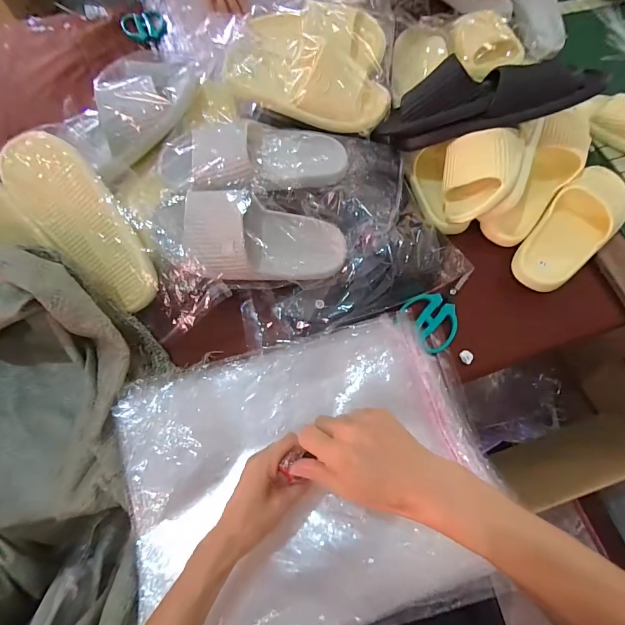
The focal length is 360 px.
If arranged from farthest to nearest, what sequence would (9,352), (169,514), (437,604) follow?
(9,352), (169,514), (437,604)

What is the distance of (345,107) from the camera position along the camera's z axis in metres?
0.540

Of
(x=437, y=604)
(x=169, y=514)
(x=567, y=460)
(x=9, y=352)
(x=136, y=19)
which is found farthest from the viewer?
(x=136, y=19)

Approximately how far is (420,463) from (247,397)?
0.799 feet

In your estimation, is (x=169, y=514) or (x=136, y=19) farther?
(x=136, y=19)

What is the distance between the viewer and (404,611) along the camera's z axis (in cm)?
35.2

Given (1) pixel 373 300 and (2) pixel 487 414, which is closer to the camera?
(1) pixel 373 300

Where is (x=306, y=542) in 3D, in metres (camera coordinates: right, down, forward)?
(-0.007, 0.253, 0.394)

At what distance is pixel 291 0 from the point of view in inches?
23.84

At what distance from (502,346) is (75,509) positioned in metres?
0.602

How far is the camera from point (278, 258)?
0.486m

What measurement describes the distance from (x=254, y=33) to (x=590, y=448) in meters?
0.899

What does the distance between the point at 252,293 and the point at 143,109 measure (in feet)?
0.982

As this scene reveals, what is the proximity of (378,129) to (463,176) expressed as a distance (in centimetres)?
15.6

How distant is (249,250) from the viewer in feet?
1.540

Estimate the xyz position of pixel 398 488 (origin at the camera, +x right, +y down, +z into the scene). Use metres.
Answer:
(0.070, 0.143, 0.289)

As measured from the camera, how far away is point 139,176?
52.1 cm

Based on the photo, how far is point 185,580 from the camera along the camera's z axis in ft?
1.074

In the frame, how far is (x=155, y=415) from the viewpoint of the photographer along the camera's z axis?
17.26 inches

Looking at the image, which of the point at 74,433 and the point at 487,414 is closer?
the point at 74,433

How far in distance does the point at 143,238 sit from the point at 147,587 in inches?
16.05

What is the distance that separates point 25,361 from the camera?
1.629ft

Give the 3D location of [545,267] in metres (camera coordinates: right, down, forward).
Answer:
(0.361, -0.070, 0.554)
